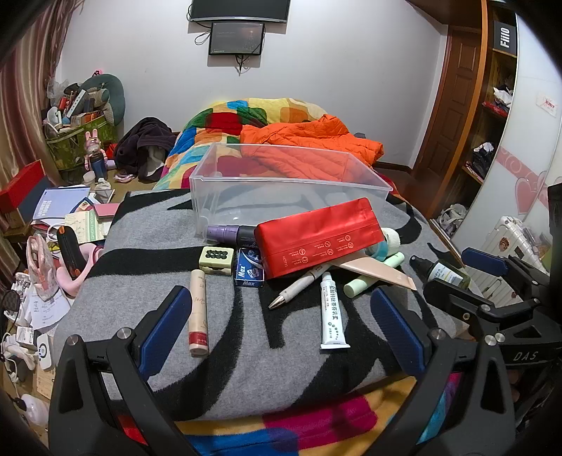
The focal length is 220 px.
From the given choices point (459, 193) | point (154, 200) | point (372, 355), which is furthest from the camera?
point (459, 193)

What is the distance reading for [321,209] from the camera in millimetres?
221

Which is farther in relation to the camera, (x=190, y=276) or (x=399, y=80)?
(x=399, y=80)

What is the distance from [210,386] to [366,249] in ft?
0.688

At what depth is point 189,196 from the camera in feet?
1.053

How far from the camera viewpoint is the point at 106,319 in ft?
0.451

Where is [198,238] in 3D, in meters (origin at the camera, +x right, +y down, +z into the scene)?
(-0.103, 0.015, 0.255)

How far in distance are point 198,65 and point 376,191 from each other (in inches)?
68.67

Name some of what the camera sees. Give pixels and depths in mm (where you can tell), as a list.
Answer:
- purple bottle [228, 234]: 240 mm
- blue Max box [250, 272]: 210 mm
- pink lip tube [198, 312]: 161 mm
- pen [299, 286]: 199 mm
- clear plastic bin [292, 182]
- green spray bottle [443, 272]: 199 mm

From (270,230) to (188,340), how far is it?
0.418ft

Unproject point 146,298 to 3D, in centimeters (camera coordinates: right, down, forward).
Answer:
(-12.9, 7.0, 17.0)

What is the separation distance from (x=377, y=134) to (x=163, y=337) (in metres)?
2.385

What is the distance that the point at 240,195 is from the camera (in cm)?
24.5

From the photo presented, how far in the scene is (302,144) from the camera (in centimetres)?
65.2

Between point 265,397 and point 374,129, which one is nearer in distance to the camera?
point 265,397

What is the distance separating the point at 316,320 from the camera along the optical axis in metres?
0.181

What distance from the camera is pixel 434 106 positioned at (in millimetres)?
1659

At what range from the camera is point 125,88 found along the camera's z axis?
1152 mm
